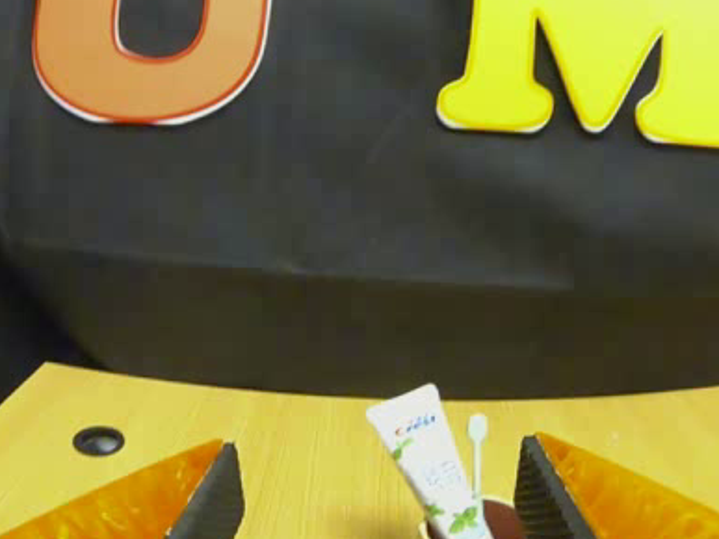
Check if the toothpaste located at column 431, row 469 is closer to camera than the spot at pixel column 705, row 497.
yes
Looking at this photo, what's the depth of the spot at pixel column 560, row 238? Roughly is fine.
I'd estimate 54 cm.
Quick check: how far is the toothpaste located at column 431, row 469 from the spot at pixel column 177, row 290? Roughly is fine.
~34 cm
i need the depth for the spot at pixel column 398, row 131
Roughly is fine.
Its depth is about 53 cm.
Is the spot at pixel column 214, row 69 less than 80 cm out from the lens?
yes
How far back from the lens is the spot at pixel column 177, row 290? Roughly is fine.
56 cm.
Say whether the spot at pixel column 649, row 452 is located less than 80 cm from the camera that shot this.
yes
